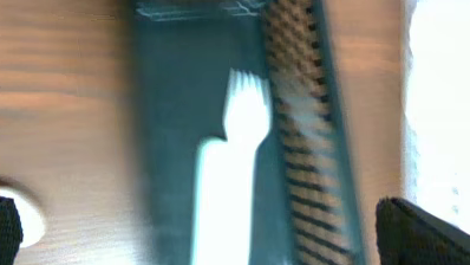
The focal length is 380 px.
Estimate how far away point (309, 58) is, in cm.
25.9
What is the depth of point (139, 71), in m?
0.299
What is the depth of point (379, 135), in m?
0.334
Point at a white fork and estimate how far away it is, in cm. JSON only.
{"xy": [226, 172], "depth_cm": 29.9}
